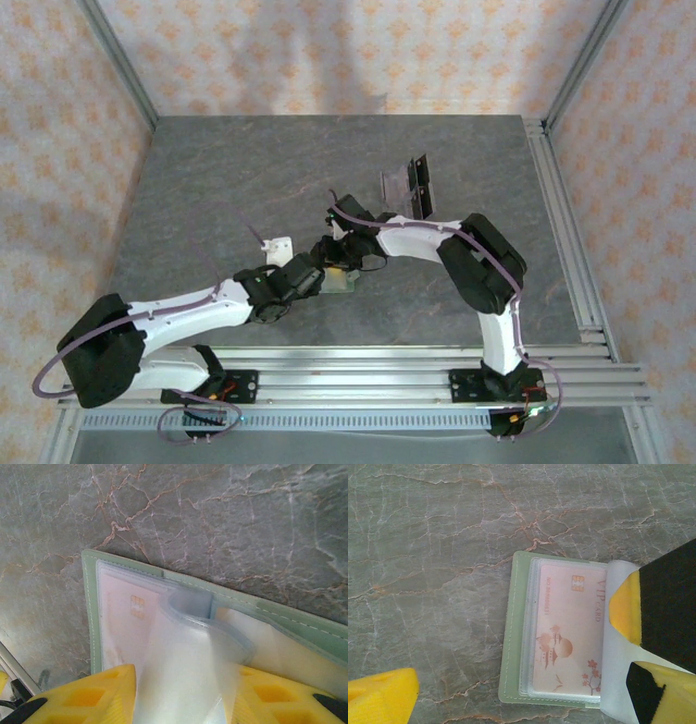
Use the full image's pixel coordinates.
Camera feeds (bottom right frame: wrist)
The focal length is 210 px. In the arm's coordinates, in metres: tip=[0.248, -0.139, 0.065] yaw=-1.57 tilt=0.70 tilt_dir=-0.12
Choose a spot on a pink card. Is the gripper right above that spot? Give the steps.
Pink card: at (565, 632)
Going straight down, the gripper lands at: (515, 664)
Error right in the image ≈ 0.034 m
Error up in the image ≈ 0.021 m
Image right, in the arm's axes = (cos(yaw), sin(yaw)) = (cos(-1.57), sin(-1.57)) = (0.001, -1.000)
Image up, in the arm's axes = (-sin(yaw), cos(yaw)) = (1.000, 0.001)
Move = error right × image right + error up × image up = 0.034 × (0.001, -1.000) + 0.021 × (1.000, 0.001) = (0.021, -0.034) m
New position = tip + move = (0.248, -0.139) + (0.021, -0.034) = (0.269, -0.173) m
Distance to move = √(0.021² + (-0.034)²) = 0.040 m
Lined up (within 0.02 m)? 0.040 ≥ 0.02, so no
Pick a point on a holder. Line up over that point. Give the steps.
Holder: at (509, 642)
Going straight down, the gripper lands at: (515, 664)
Error right in the image ≈ -0.004 m
Error up in the image ≈ 0.015 m
Image right, in the arm's axes = (cos(yaw), sin(yaw)) = (cos(-1.57), sin(-1.57)) = (0.001, -1.000)
Image up, in the arm's axes = (-sin(yaw), cos(yaw)) = (1.000, 0.001)
Move = error right × image right + error up × image up = -0.004 × (0.001, -1.000) + 0.015 × (1.000, 0.001) = (0.015, 0.004) m
New position = tip + move = (0.248, -0.139) + (0.015, 0.004) = (0.263, -0.135) m
Distance to move = √(0.015² + 0.004²) = 0.016 m
Already lined up (within 0.02 m)? 0.016 < 0.02, so yes
